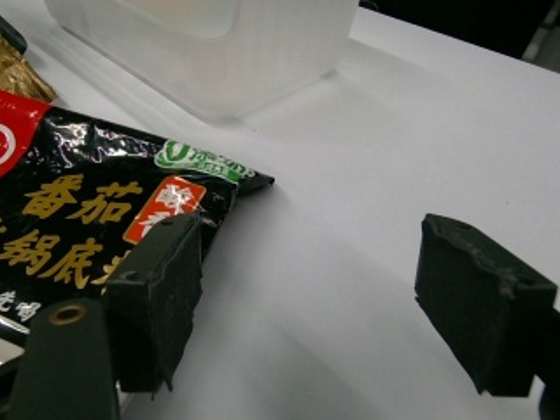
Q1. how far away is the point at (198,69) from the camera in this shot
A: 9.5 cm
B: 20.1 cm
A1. B: 20.1 cm

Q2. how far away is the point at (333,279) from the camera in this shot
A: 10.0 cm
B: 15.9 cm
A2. B: 15.9 cm

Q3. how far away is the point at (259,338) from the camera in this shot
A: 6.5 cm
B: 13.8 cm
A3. B: 13.8 cm

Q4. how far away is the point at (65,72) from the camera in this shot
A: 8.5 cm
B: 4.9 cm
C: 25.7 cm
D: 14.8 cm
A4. C: 25.7 cm

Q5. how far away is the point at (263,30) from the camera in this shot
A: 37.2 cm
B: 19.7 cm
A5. B: 19.7 cm

